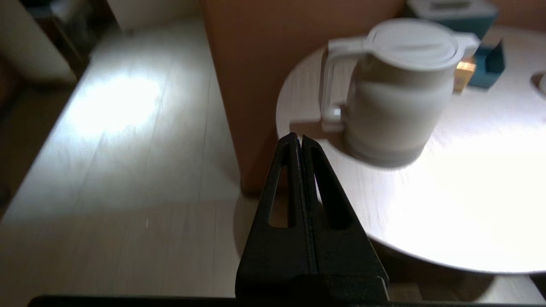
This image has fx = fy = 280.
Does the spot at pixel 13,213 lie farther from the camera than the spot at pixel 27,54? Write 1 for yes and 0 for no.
0
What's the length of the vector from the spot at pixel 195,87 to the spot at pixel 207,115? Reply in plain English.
Approximately 0.27 m.
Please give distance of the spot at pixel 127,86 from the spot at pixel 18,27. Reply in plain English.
0.61 m or so.
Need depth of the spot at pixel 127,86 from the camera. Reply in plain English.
1.73 m.
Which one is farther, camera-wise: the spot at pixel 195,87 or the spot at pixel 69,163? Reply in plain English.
It's the spot at pixel 195,87.
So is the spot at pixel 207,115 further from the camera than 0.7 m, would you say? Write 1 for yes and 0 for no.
1
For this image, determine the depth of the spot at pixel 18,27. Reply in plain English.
Around 1.54 m.
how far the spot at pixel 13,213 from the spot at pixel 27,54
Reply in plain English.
Close to 0.99 m.
